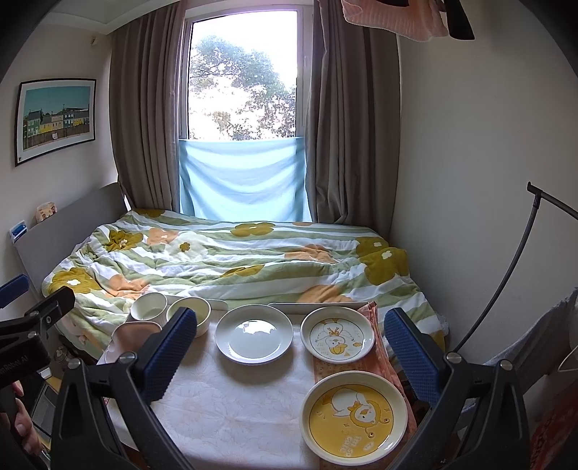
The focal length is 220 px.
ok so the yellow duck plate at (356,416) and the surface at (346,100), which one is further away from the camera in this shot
The farther one is the surface at (346,100).
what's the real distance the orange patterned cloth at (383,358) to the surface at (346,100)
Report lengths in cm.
approx 132.4 cm
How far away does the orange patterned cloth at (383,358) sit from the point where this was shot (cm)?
It's about 37.8 cm away.
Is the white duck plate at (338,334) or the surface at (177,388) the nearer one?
The surface at (177,388) is the nearer one.
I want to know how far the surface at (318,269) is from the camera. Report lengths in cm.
Around 93.9 cm.
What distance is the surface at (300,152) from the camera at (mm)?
Roughly 1481 mm.
